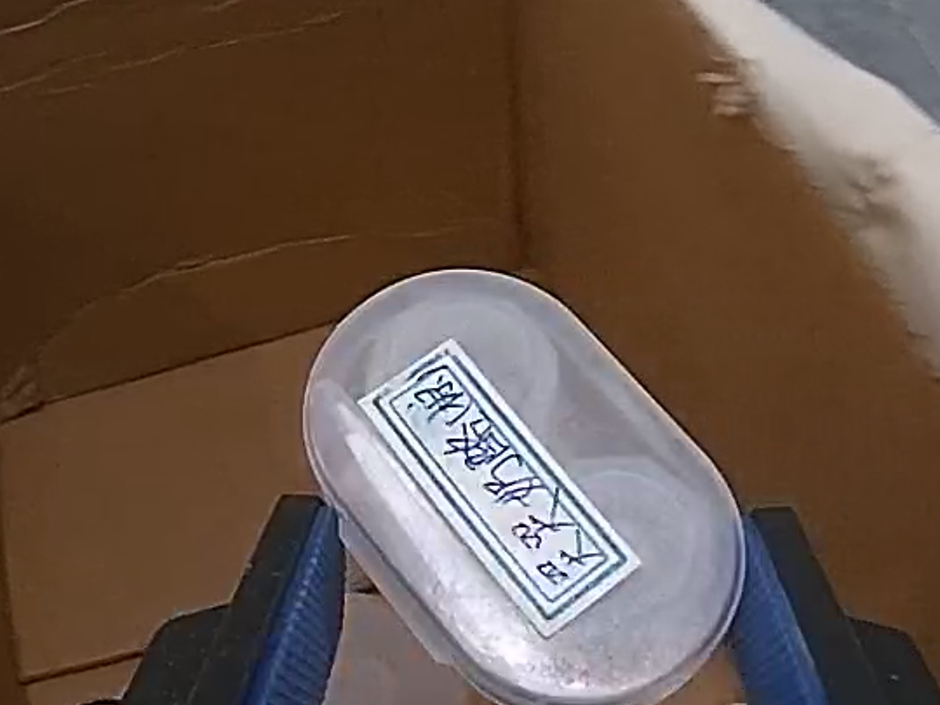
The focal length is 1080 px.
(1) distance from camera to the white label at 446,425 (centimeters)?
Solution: around 11.7 centimeters
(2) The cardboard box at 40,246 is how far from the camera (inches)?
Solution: around 15.5 inches
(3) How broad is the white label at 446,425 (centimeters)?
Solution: around 1.3 centimeters
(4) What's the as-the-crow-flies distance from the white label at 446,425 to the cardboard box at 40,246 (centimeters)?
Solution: around 33.2 centimeters
